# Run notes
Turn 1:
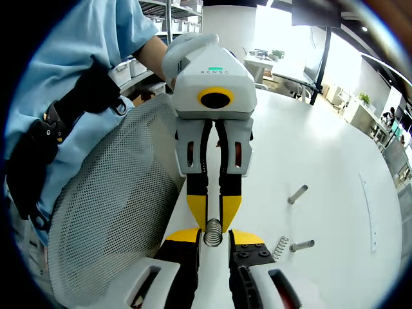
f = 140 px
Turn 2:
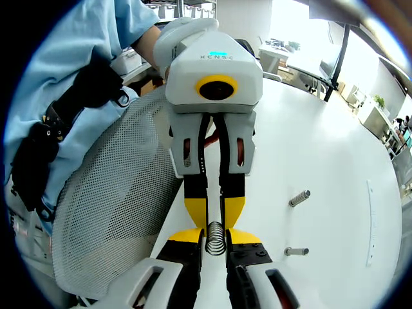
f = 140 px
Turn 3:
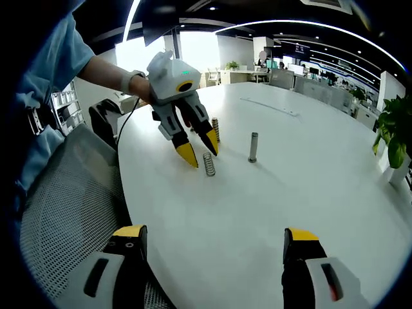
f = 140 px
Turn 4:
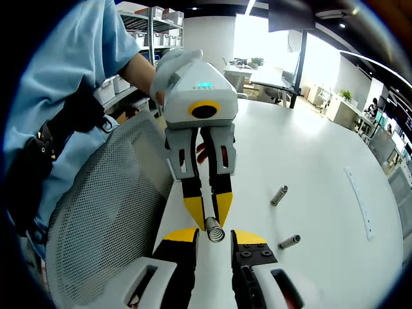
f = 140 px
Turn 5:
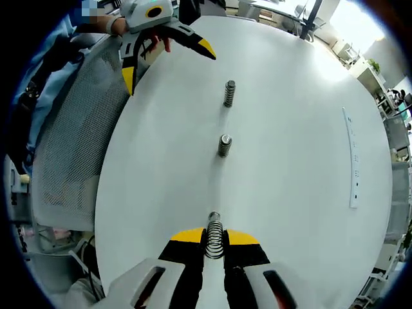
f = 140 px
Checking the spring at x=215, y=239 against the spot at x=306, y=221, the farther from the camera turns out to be the spot at x=306, y=221.
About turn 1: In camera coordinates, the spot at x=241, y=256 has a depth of 6.5 centimeters.
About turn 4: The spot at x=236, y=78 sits 198.7 centimeters from the camera.
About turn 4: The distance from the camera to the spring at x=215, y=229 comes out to 13.2 centimeters.
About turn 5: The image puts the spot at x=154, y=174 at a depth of 21.2 centimeters.
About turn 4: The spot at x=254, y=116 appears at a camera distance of 53.3 centimeters.
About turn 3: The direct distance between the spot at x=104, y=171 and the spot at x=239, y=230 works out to 34.0 centimeters.
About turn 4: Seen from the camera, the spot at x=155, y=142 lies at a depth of 30.6 centimeters.
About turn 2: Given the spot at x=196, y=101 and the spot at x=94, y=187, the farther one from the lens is the spot at x=94, y=187.
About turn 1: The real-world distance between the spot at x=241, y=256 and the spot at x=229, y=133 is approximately 11.4 centimeters.
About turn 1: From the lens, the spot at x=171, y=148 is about 30.4 centimeters away.
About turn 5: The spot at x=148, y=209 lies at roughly 20.1 centimeters from the camera.
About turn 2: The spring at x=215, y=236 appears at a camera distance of 10.8 centimeters.
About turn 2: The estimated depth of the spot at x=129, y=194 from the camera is 21.2 centimeters.
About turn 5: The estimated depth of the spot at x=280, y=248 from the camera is 18.7 centimeters.
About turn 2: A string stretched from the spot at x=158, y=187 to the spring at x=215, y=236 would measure 19.6 centimeters.
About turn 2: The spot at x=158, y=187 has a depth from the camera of 26.7 centimeters.
